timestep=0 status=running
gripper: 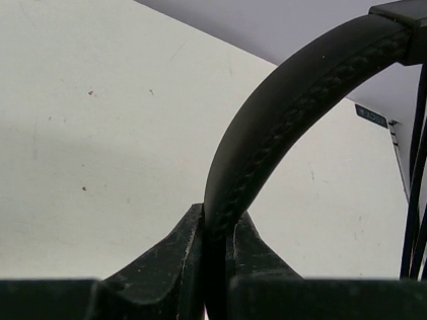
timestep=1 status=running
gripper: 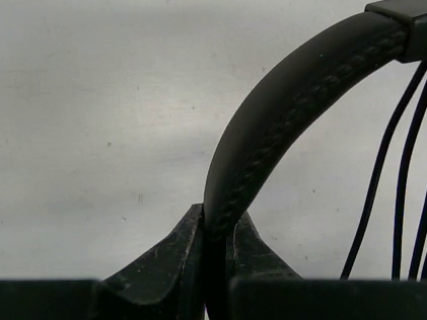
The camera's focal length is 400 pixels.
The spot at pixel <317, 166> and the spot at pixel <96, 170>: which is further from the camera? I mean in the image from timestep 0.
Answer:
the spot at pixel <317, 166>
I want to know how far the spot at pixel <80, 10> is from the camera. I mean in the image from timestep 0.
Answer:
about 59.5cm
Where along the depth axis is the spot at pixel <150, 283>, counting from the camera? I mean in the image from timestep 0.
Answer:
about 7.6cm
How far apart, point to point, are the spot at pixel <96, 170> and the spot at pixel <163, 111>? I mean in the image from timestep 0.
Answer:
about 14.6cm
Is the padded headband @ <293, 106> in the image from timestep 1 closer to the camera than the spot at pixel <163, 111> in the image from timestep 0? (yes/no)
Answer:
yes
